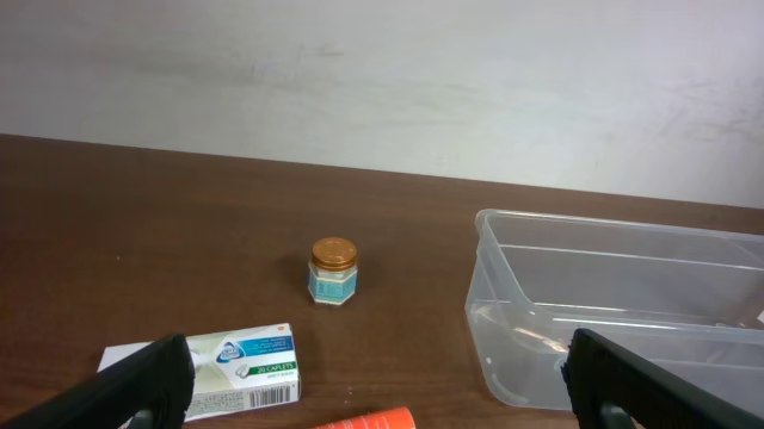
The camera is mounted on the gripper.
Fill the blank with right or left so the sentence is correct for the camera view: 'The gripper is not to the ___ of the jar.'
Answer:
left
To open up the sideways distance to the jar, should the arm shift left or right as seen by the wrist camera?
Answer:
right
